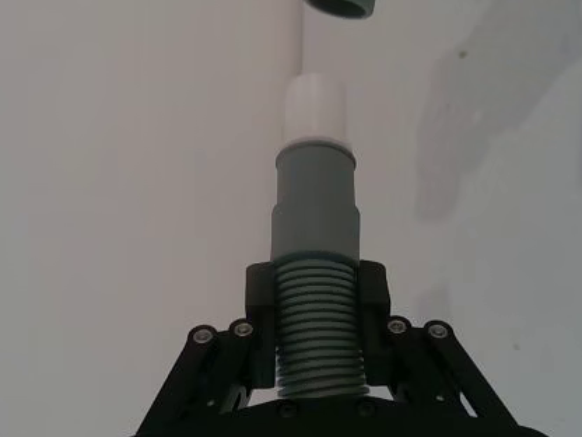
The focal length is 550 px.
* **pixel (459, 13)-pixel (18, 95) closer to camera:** Pixel (459, 13).
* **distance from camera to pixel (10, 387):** 38 cm.
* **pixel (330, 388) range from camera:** 14 cm.
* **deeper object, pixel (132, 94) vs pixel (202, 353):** Pixel (132, 94).
